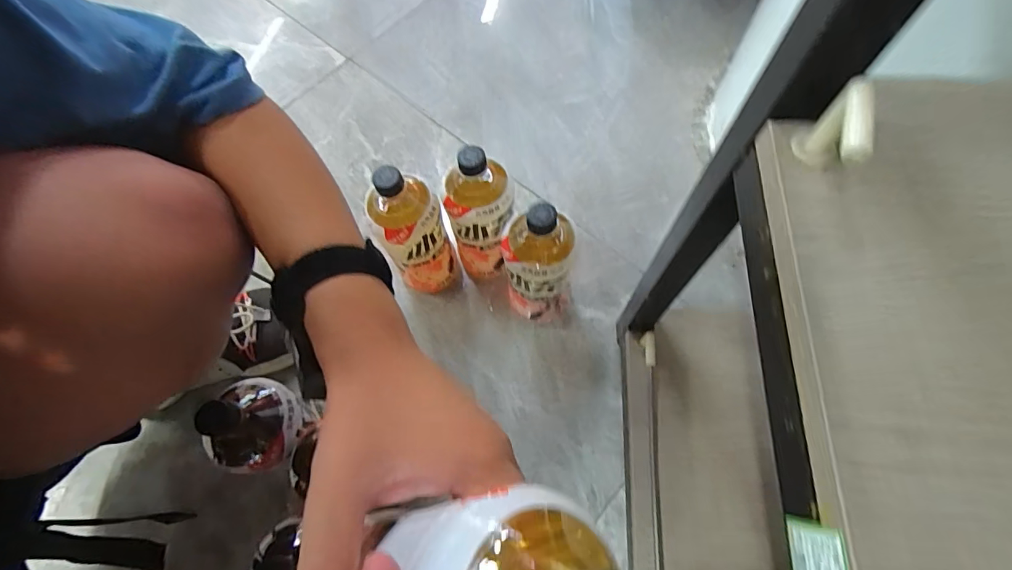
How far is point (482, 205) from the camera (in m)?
0.54
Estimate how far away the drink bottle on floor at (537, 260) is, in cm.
54.0
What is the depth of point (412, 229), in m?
0.54
